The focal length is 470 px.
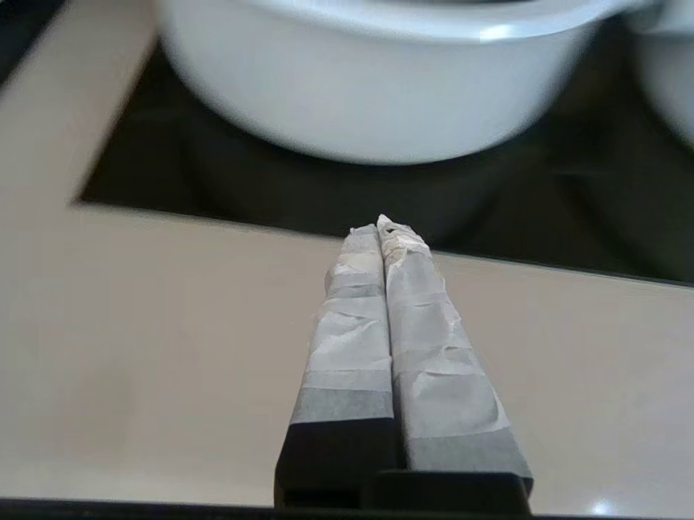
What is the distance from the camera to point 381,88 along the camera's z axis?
10.20 inches

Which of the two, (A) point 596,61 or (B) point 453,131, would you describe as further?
(A) point 596,61

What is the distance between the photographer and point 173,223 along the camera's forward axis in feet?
0.931

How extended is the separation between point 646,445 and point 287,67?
284 millimetres

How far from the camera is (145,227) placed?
0.921ft

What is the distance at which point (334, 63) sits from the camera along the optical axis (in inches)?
9.84

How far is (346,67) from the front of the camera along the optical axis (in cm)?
25.0

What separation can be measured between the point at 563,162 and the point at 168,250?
283 mm

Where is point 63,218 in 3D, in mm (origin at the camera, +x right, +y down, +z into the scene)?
(-172, -25, 278)

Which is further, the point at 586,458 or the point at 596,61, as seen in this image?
the point at 596,61

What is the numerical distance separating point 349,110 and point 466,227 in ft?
0.348

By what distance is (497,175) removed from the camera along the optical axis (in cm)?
33.0

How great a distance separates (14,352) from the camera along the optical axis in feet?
0.774

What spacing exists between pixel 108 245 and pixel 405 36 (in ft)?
0.663

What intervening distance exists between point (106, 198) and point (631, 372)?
1.085 ft

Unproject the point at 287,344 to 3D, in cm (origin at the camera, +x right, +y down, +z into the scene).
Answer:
(-3.3, 4.6, 25.4)

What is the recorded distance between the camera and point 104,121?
319 millimetres

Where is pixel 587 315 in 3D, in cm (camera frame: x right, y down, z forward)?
(14.6, 3.4, 28.3)

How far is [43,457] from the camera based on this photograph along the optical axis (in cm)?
21.4

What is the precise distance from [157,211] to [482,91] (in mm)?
208

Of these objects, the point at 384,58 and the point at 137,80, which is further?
the point at 137,80
